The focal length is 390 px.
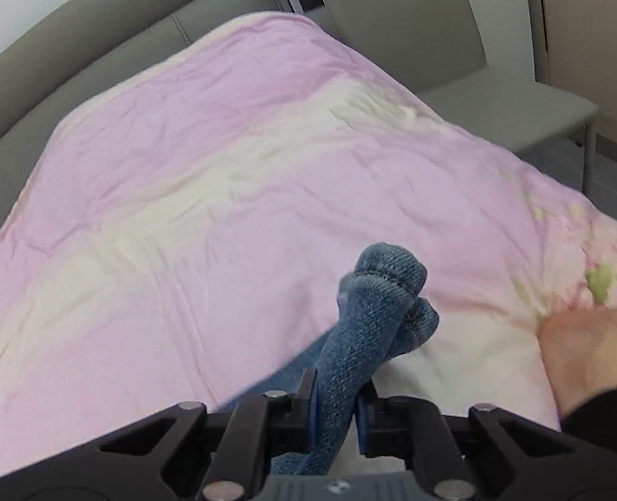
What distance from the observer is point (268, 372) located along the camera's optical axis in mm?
305

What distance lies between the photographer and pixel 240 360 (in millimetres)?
323

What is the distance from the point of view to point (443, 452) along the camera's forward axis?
0.205 ft

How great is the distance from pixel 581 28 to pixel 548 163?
0.55 metres

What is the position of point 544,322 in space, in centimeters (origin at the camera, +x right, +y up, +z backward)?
(20.3, -6.0, -29.1)

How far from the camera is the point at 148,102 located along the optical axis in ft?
2.43

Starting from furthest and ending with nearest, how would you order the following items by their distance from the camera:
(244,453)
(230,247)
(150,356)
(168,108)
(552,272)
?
(168,108)
(230,247)
(150,356)
(552,272)
(244,453)

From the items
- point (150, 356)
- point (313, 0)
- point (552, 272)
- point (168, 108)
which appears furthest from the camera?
point (313, 0)

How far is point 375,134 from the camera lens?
1.602 ft

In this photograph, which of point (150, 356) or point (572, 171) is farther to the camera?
point (572, 171)

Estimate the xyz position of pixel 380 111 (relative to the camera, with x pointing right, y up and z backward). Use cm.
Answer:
(10.5, 21.4, -56.8)

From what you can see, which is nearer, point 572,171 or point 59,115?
point 59,115

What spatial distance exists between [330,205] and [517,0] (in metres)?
1.22

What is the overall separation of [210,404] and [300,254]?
0.539ft

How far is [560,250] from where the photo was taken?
31.8 cm

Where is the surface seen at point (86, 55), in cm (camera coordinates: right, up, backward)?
(-61.0, 53.6, -84.7)

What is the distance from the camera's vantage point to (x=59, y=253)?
602mm

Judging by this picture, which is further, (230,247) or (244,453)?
(230,247)

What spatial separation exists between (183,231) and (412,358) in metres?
0.34

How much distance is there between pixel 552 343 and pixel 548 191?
18.9cm

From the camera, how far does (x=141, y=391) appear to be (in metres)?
0.34

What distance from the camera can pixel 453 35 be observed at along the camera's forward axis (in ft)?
2.92

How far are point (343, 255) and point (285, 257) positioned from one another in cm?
5.9
